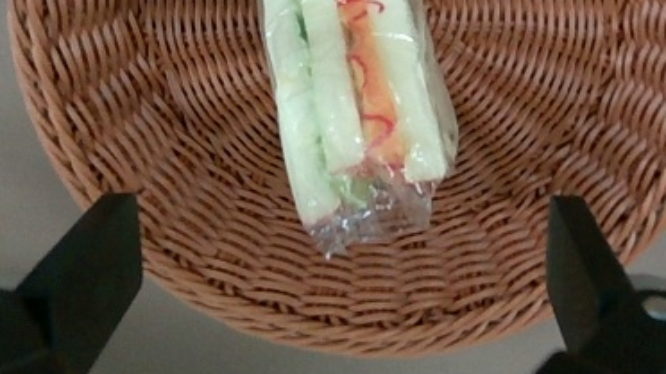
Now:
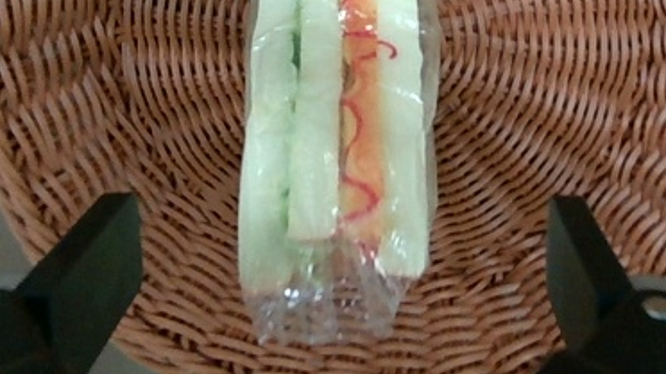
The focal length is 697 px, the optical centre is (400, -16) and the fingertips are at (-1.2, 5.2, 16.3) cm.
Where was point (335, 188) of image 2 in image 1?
[356, 123]
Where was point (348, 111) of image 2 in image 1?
[354, 64]
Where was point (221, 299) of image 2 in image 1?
[305, 267]
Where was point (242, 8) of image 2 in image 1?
[255, 12]
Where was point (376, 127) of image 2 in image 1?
[379, 68]
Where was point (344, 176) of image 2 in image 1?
[363, 114]
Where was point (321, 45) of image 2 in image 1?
[320, 16]
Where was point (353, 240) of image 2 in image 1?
[381, 162]
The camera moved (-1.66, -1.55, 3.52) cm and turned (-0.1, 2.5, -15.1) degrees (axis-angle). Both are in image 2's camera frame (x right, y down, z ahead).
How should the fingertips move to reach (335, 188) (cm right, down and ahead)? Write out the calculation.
Match in image 1: (356, 123)
Lens distortion: small
With the camera's turn undone = (356, 123) rotated by (0.1, -2.5, 15.1) degrees = (291, 102)
Shift in y = 102 - 188 = -86 px
Pixels from centre = 102 - (-16) = 118 px
Depth = (focal length * move down - pixels from centre * move ahead) / shift = (697 * (-1.55) - 118 * 3.52) / (-86) = (-1080.35 - 415.36) / (-86) = -1495.71 / (-86) = 17.4 cm
Right of the camera = (x - centre x) * depth / focal length = (335 - 400) * 17.4 / 697 = -1.6 cm
Down from the camera = (y - centre y) * depth / focal length = (188 - (-16)) * 17.4 / 697 = 5.1 cm
From the fingertips = (right, down, depth) - fingertips = (-1.6, 5.1, 17.4) - (-1.2, 5.2, 16.3) = (-0.4, -0.1, 1.1) cm
Between the fingers? maybe
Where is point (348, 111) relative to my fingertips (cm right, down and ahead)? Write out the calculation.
Match in image 1: (354, 64)
Lens distortion: small
With the camera's turn undone = (354, 64) rotated by (0.1, -2.5, 15.1) degrees = (304, 44)
Shift in y = 44 - 111 = -67 px
Pixels from centre = 44 - (-16) = 60 px
Depth = (focal length * move down - pixels from centre * move ahead) / shift = (697 * (-1.55) - 60 * 3.52) / (-67) = (-1080.35 - 211.2) / (-67) = -1291.55 / (-67) = 19.3 cm
Right of the camera = (x - centre x) * depth / focal length = (348 - 400) * 19.3 / 697 = -1.4 cm
Down from the camera = (y - centre y) * depth / focal length = (111 - (-16)) * 19.3 / 697 = 3.5 cm
From the fingertips = (right, down, depth) - fingertips = (-1.4, 3.5, 19.3) - (-1.2, 5.2, 16.3) = (-0.2, -1.7, 3.0) cm
Between the fingers? no
